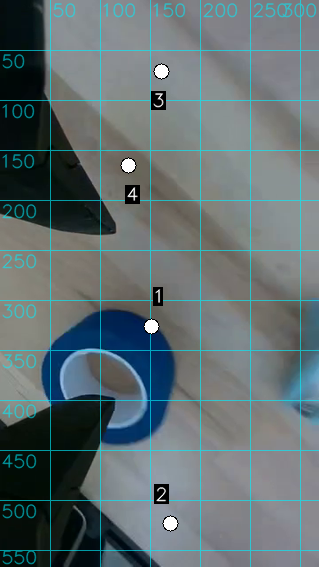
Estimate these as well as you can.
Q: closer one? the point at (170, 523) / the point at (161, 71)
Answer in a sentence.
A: Of the point at (170, 523) and the point at (161, 71), the lower depth value goes to the point at (161, 71).
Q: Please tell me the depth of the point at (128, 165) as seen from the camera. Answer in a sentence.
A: As far as I can tell, the point at (128, 165) is 12.5 centimeters from the camera.
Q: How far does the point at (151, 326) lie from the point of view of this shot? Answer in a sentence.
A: The distance from the camera to the point at (151, 326) is 14.1 centimeters.
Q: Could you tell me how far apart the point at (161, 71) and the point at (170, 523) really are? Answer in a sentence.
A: The point at (170, 523) lies at a distance from the point at (161, 71) of about 24.2 centimeters.
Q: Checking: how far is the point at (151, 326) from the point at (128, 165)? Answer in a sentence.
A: A straight line from the point at (151, 326) to the point at (128, 165) would be 7.5 centimeters long.
